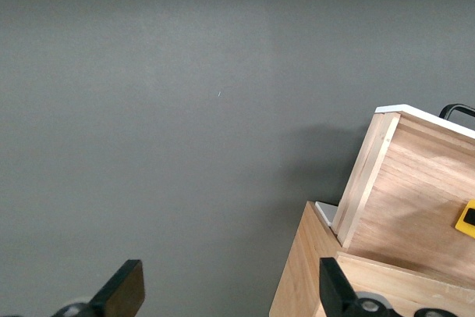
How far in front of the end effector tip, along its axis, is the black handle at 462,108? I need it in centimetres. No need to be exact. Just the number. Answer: 25
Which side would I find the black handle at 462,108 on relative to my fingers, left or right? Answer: right
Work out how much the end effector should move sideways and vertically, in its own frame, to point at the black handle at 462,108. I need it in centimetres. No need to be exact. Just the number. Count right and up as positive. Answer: 29, 12
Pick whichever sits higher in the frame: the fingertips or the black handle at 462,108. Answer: the black handle at 462,108
